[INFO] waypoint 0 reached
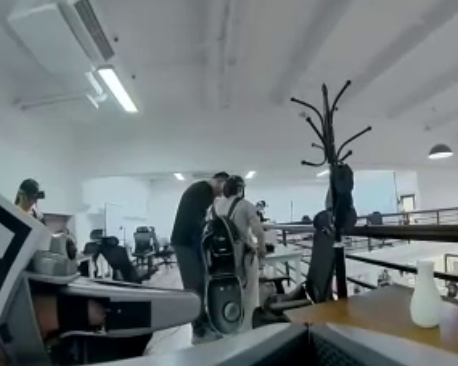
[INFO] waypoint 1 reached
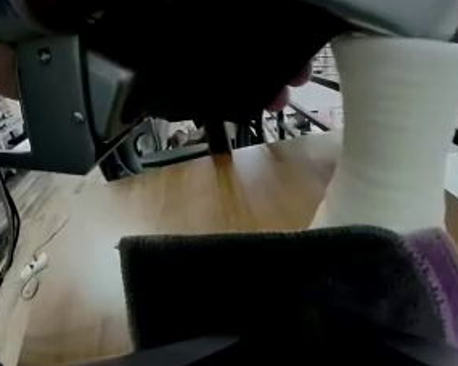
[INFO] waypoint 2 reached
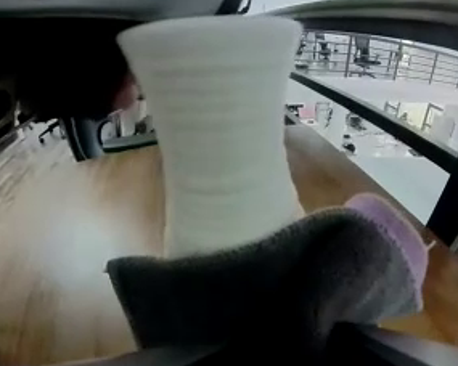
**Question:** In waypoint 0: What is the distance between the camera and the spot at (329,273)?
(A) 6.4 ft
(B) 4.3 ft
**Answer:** (B)

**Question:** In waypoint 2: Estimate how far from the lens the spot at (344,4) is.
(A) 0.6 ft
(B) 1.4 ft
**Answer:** (B)

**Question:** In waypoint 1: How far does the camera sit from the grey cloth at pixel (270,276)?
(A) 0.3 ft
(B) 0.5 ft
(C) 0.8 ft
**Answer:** (A)

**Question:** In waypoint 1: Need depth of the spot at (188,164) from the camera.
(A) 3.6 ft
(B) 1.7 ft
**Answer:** (B)

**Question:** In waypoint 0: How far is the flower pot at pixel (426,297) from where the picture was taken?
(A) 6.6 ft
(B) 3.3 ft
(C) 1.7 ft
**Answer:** (C)

